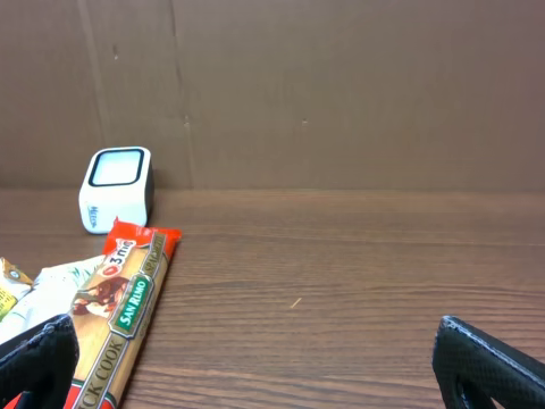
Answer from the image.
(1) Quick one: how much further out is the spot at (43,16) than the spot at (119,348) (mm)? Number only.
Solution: 254
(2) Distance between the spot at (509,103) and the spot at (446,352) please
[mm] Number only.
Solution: 612
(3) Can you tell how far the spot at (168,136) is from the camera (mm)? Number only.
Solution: 623
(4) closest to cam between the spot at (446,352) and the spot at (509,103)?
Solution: spot at (446,352)
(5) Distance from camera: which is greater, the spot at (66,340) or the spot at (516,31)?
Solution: spot at (516,31)
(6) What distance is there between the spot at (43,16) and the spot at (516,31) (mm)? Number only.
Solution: 697
